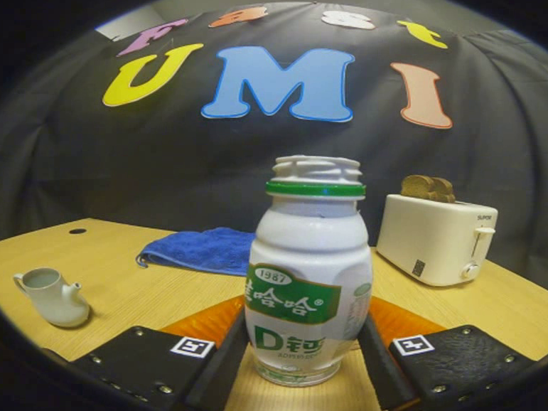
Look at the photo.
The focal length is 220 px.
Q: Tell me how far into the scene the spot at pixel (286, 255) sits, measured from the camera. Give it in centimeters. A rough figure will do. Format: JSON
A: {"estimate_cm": 8}
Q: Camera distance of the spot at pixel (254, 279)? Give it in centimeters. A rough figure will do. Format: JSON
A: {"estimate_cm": 9}
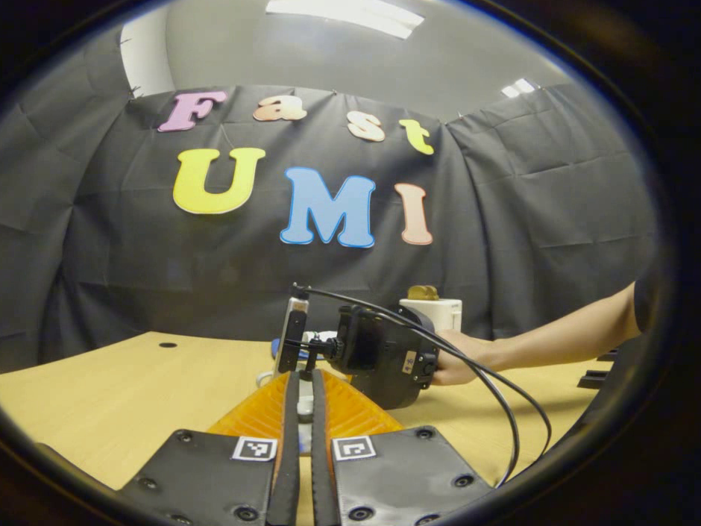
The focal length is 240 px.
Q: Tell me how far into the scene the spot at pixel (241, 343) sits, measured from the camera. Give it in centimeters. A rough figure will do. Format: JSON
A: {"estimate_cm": 72}
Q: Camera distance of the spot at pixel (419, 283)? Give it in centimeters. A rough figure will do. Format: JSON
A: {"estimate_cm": 98}
